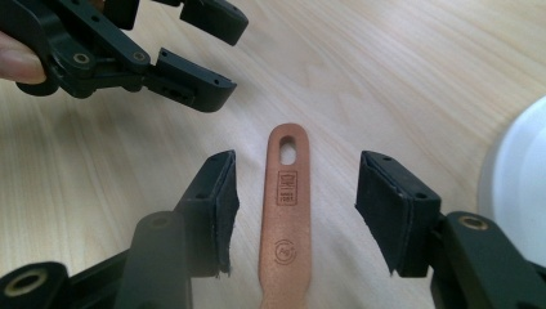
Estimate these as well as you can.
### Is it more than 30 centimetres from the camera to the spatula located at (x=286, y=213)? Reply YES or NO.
NO

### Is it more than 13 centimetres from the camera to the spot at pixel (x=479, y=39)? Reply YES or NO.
YES

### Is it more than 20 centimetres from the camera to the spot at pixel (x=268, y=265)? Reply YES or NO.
NO

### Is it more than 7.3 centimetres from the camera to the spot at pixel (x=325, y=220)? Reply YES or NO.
YES

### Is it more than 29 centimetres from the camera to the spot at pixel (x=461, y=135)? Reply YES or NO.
NO

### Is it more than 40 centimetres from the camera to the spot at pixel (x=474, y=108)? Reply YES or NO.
NO

